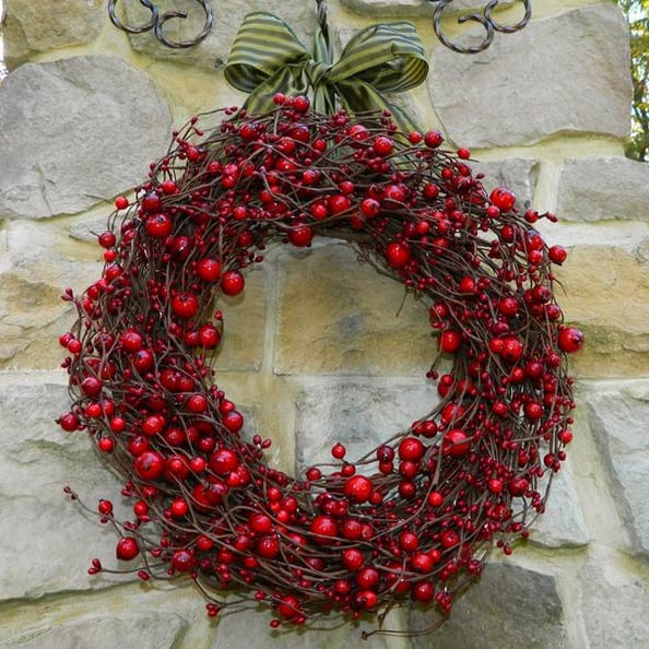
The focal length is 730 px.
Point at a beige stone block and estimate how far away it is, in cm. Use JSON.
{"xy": [346, 318], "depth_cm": 76.2}
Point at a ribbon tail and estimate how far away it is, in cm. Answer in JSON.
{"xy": [372, 102], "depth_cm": 73.1}
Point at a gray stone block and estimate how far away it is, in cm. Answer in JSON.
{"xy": [539, 81], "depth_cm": 82.4}
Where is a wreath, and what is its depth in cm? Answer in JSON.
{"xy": [394, 231], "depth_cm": 67.4}
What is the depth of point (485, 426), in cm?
64.8
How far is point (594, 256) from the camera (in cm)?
75.8
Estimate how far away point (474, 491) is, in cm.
64.7
